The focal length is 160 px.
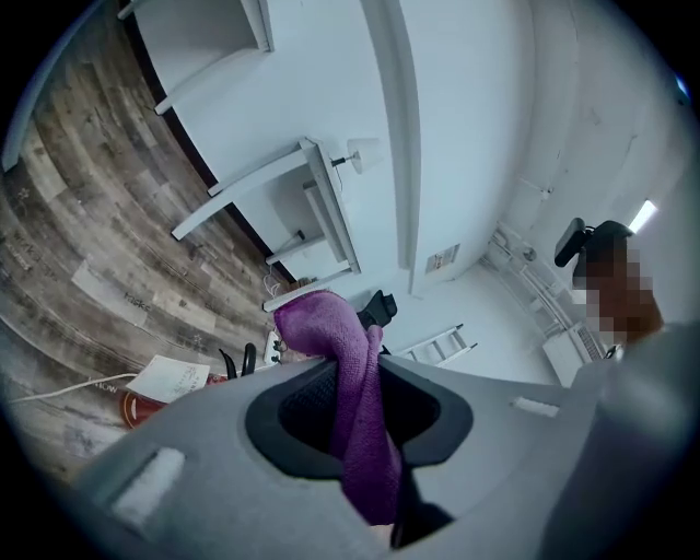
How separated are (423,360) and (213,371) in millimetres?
2242

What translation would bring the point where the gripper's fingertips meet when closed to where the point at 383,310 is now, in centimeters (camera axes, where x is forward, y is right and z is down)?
(200.8, 40.5, 38.7)

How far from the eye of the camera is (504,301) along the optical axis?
213.0 centimetres

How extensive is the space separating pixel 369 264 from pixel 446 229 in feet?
3.181

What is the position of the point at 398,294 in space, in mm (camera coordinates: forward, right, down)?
(2610, 758, 296)

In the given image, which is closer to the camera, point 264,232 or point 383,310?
point 264,232

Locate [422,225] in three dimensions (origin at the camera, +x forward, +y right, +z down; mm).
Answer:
(1516, 695, -496)

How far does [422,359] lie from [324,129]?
2.587m

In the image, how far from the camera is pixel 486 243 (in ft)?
7.331

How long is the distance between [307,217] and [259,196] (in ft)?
1.290

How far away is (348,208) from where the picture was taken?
1294 mm

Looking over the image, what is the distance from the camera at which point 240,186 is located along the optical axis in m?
0.495

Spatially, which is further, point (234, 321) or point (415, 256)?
point (415, 256)

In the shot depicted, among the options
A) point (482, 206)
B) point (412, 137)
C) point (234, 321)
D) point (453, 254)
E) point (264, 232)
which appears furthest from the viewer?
point (453, 254)

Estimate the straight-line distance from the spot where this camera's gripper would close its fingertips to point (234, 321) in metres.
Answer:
0.912

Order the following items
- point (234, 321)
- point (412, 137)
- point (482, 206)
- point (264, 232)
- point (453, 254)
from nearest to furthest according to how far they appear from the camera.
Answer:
1. point (234, 321)
2. point (412, 137)
3. point (264, 232)
4. point (482, 206)
5. point (453, 254)

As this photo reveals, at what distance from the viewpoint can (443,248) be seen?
1938mm

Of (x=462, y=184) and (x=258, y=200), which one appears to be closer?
(x=258, y=200)

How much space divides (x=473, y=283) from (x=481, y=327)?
0.789 meters

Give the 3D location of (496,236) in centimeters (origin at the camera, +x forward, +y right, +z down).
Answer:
(207.6, 225.4, -62.1)

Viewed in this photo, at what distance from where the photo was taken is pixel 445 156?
1.025 m

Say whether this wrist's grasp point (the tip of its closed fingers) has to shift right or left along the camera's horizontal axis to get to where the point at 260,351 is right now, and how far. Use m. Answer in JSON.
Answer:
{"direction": "left", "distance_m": 0.538}

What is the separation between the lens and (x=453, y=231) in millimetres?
1741

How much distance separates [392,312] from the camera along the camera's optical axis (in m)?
2.170

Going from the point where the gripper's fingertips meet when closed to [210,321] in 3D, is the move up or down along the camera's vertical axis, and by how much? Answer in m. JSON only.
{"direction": "down", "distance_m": 0.146}

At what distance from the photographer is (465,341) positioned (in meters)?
1.984

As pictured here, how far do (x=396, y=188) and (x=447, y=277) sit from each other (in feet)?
6.448
